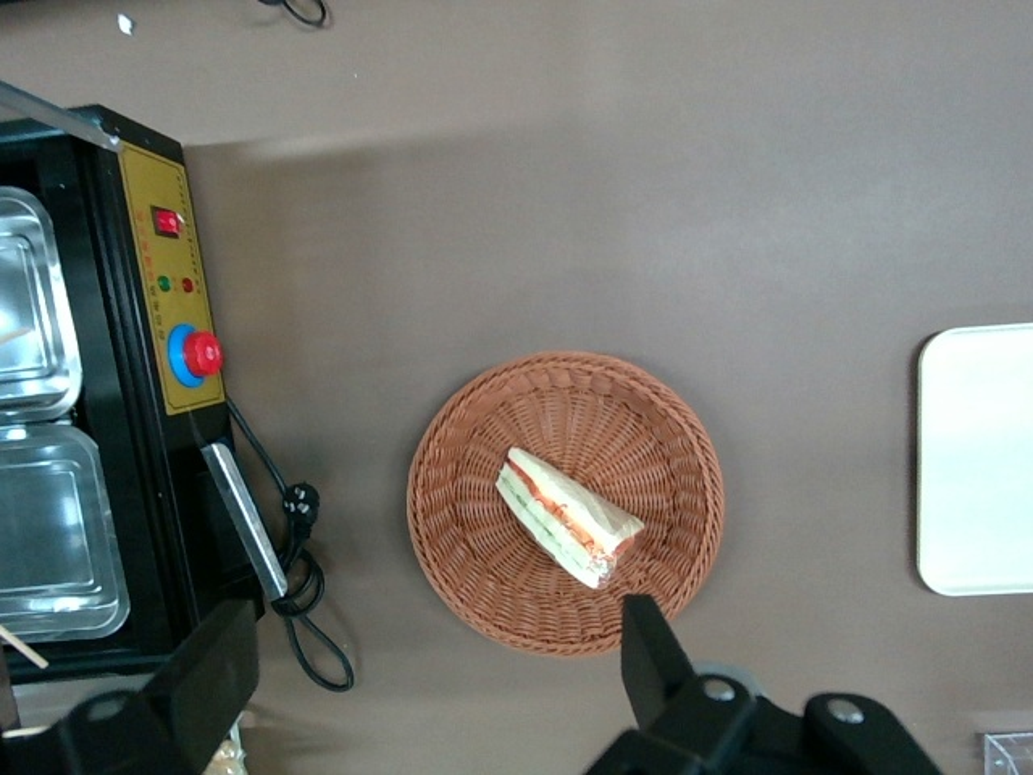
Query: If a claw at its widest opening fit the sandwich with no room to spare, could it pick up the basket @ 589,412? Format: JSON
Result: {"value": "no"}
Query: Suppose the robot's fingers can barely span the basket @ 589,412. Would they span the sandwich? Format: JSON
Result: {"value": "yes"}
